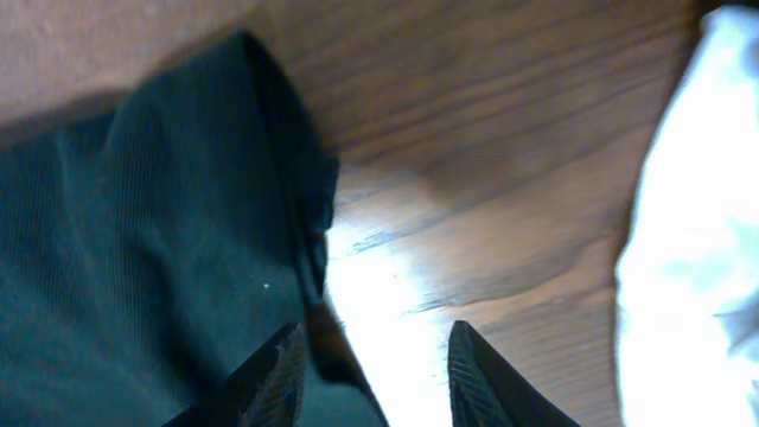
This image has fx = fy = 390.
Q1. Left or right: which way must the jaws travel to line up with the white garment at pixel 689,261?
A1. Right

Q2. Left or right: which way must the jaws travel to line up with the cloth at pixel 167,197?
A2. Left

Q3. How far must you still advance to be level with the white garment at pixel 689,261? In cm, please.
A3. About 4.2 cm

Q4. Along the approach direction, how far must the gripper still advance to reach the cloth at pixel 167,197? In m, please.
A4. About 0.040 m

